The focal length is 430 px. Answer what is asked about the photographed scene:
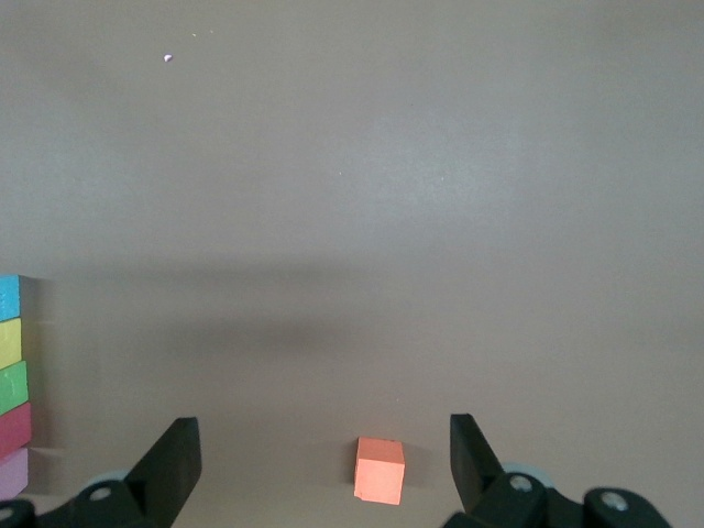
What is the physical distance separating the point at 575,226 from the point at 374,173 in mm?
281

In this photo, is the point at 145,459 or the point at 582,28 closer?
the point at 145,459

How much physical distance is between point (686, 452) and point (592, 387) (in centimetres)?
17.2

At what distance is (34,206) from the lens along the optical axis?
0.579 m

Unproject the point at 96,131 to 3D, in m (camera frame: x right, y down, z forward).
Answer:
(-0.346, -0.180, 0.565)

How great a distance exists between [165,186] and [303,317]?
258 mm

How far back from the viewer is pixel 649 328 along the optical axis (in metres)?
0.588

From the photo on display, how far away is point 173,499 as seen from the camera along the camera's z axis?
0.129 m

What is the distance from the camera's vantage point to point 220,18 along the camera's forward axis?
0.545 metres

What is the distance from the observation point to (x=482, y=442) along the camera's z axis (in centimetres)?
12.5

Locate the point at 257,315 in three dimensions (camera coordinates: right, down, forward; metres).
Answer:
(-0.135, 0.069, 0.593)

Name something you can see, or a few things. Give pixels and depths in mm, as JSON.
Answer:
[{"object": "loose orange block", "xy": [381, 471], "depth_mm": 562}]

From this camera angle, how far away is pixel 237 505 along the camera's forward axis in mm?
630

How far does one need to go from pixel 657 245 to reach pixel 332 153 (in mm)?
458

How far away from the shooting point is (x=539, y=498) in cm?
9.9

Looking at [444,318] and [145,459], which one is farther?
[444,318]

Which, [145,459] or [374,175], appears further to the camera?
[374,175]

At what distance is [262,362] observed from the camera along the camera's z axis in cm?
60.2
